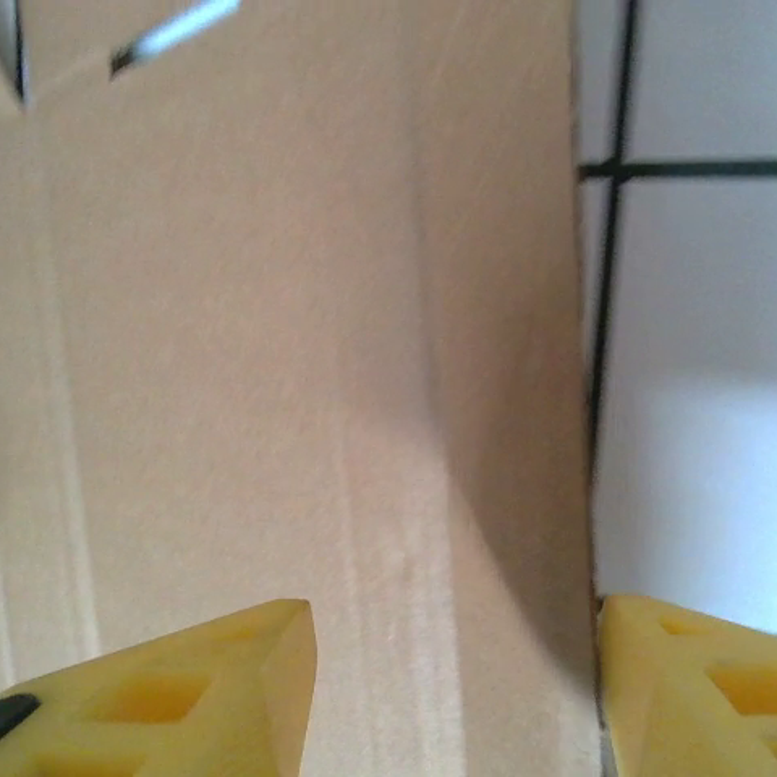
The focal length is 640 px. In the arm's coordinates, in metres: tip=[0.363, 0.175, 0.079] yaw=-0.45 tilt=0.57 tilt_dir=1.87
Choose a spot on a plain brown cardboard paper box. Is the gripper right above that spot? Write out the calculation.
Plain brown cardboard paper box: at (254, 300)
Where the gripper would land: (563, 522)
Gap right in the picture ~ -0.087 m
Gap up in the picture ~ 0.057 m
Picture right, in the arm's axes = (cos(yaw), sin(yaw)) = (cos(-0.45), sin(-0.45)) = (0.900, -0.435)
Picture up, in the arm's axes = (-sin(yaw), cos(yaw)) = (0.435, 0.900)
Move = gap right * picture right + gap up * picture up = -0.087 * (0.900, -0.435) + 0.057 * (0.435, 0.900) = (-0.054, 0.089) m
Goal = tip + move = (0.363, 0.175) + (-0.054, 0.089) = (0.309, 0.264) m
Distance to move = sqrt((-0.054)**2 + 0.089**2) = 0.104 m
Lined up (within 0.02 m)? 0.104 >= 0.02, so no
